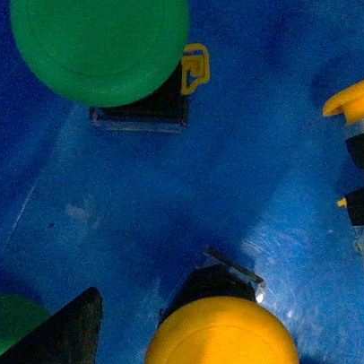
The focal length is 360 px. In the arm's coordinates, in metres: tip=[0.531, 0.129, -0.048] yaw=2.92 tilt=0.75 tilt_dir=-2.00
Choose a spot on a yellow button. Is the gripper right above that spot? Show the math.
Yellow button: at (222, 363)
Where the gripper would land: (242, 295)
Gap right in the picture ≈ -0.010 m
Gap up in the picture ≈ -0.016 m
Picture right, in the arm's axes = (cos(yaw), sin(yaw)) = (cos(2.92), sin(2.92)) = (-0.976, 0.220)
Picture up, in the arm's axes = (-sin(yaw), cos(yaw)) = (-0.220, -0.976)
Move = gap right · picture right + gap up · picture up = -0.010 · (-0.976, 0.220) + (-0.016) · (-0.220, -0.976) = (0.013, 0.013) m
New position = tip + move = (0.531, 0.129) + (0.013, 0.013) = (0.544, 0.142) m
Distance to move = √(0.013² + 0.013²) = 0.018 m
Lined up (within 0.02 m)? 0.018 < 0.02, so yes
